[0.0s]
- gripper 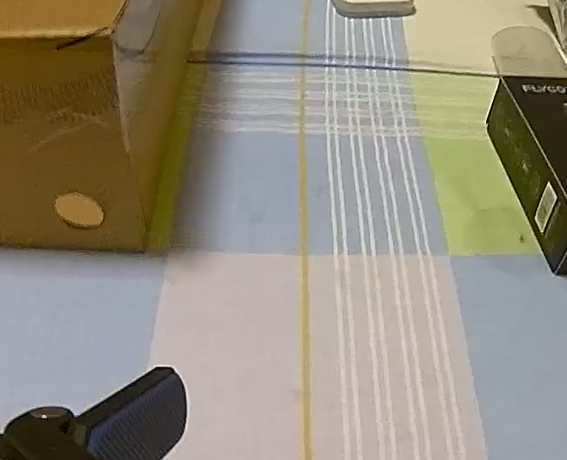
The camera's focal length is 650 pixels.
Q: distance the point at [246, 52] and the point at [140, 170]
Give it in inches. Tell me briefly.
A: 7.2 inches
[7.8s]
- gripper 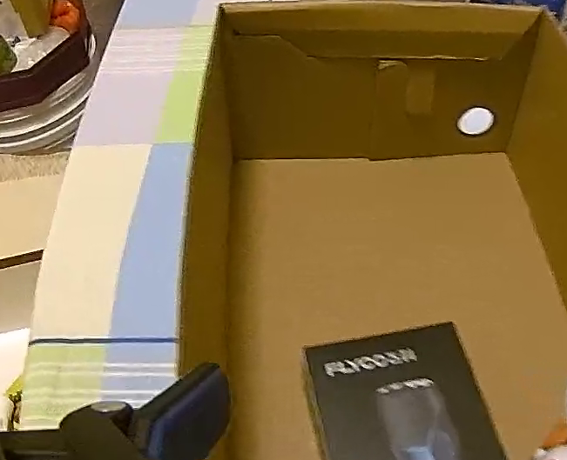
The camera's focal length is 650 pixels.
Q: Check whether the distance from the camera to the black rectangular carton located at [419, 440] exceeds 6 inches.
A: yes
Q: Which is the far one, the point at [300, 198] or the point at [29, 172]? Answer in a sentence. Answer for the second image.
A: The more distant is the point at [29, 172].
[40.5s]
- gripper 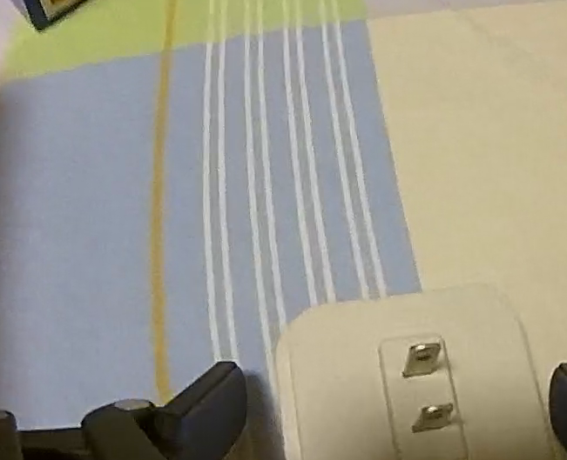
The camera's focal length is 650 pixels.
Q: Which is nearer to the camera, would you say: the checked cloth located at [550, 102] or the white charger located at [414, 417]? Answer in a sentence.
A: It looks like the white charger is nearer.
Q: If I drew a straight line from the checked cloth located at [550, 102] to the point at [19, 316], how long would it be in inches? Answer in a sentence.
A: I'd say 7.5 inches.
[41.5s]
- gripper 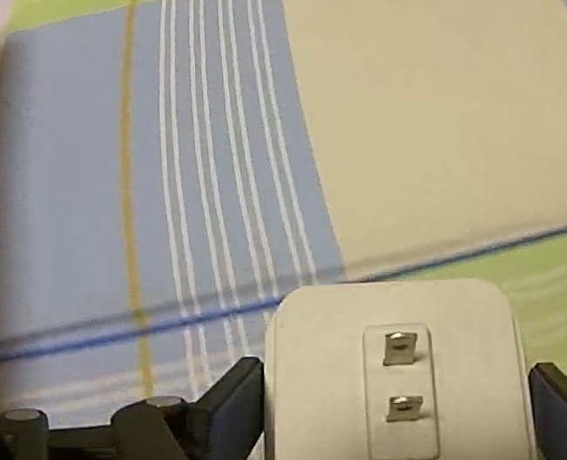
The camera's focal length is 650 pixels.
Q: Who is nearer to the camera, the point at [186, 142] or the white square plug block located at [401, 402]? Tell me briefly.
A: The white square plug block located at [401, 402], it seems.
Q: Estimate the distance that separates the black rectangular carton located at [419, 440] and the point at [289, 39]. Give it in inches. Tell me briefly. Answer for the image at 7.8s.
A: Somewhere around 10.0 inches.
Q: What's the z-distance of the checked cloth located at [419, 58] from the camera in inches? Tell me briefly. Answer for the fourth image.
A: 11.2 inches.
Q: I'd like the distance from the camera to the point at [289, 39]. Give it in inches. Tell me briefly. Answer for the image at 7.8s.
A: 15.7 inches or so.
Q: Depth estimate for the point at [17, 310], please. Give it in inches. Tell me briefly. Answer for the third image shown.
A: Looks like 7.5 inches.
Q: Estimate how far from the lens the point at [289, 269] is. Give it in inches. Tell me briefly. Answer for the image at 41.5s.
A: Looks like 9.2 inches.
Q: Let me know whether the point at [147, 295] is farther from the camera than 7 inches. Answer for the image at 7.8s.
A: yes
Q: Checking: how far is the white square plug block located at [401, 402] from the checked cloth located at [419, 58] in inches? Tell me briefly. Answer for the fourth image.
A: Roughly 7.7 inches.
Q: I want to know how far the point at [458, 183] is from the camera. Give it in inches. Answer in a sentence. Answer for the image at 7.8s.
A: It's roughly 17.8 inches from the lens.
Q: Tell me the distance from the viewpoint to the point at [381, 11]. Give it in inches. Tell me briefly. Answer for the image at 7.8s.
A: 15.0 inches.
